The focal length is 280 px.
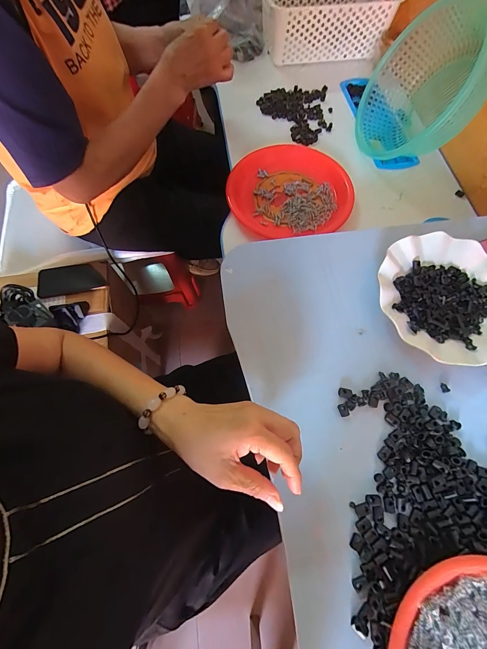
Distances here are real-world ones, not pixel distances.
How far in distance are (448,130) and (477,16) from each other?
0.176 metres

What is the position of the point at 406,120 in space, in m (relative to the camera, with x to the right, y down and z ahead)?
(0.340, -0.430, 0.580)

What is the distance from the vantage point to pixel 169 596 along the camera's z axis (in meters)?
0.347

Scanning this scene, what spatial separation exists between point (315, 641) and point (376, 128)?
79.4 cm

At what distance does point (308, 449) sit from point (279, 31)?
797mm

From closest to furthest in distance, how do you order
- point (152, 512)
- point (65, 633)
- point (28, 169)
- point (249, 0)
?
1. point (65, 633)
2. point (152, 512)
3. point (28, 169)
4. point (249, 0)

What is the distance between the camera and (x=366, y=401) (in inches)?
14.01

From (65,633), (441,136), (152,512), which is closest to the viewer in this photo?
(65,633)

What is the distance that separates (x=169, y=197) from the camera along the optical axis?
609mm

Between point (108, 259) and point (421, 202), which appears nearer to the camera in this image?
point (421, 202)

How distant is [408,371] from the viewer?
365 millimetres

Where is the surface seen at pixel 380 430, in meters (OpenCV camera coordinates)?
(0.162, 0.124, 0.348)

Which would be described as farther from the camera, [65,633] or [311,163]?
[311,163]

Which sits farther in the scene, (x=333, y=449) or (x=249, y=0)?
(x=249, y=0)

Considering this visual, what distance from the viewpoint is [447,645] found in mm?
277

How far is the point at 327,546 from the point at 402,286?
1.046ft

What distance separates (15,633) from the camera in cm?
27.4

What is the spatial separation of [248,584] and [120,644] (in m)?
0.731

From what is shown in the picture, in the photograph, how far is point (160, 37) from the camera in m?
0.514

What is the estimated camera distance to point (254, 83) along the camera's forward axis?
61.1 centimetres

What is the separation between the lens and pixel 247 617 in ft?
2.647

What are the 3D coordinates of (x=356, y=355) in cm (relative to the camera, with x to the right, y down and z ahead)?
(14.4, 3.8, 37.1)

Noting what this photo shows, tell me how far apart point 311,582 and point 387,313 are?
0.308 metres
